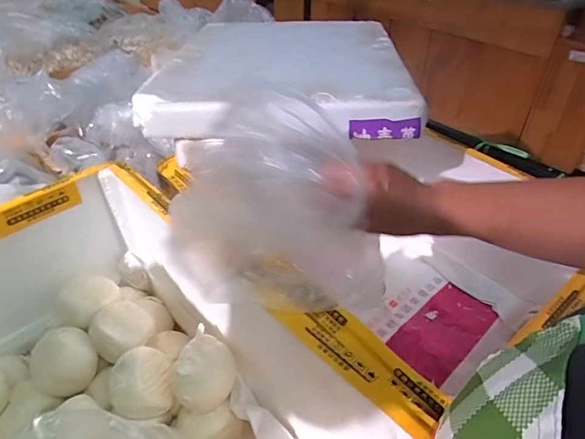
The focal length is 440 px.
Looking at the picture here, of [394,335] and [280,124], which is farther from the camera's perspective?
[394,335]

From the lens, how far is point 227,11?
4.205 ft

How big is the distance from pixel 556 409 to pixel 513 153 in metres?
0.867

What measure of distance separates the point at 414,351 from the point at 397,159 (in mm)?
326

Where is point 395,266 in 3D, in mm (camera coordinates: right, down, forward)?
(200, 91, 845)

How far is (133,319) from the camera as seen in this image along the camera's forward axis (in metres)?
0.639

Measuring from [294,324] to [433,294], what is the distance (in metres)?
0.460

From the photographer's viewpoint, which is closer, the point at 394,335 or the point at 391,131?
the point at 391,131

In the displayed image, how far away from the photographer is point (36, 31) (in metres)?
1.329

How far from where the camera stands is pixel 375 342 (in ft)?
1.518

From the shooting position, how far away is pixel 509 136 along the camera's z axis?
8.105 feet

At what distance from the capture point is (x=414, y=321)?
776 millimetres

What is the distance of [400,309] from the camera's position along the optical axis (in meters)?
0.793

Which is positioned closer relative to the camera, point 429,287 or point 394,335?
point 394,335

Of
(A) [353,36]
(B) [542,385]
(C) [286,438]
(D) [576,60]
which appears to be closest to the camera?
(B) [542,385]

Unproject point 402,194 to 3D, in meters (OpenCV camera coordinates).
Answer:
(0.109, -0.024, 0.433)

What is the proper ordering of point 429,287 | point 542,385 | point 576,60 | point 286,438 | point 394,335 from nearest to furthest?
1. point 542,385
2. point 286,438
3. point 394,335
4. point 429,287
5. point 576,60

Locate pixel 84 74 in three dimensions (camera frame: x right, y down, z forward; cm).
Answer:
(-59.0, -41.0, 123.6)

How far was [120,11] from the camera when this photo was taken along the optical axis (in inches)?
74.76

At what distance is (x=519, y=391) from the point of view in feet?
0.782

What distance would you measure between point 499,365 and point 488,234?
19.1cm

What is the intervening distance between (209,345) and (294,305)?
0.544 ft

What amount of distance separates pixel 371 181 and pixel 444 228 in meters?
0.094
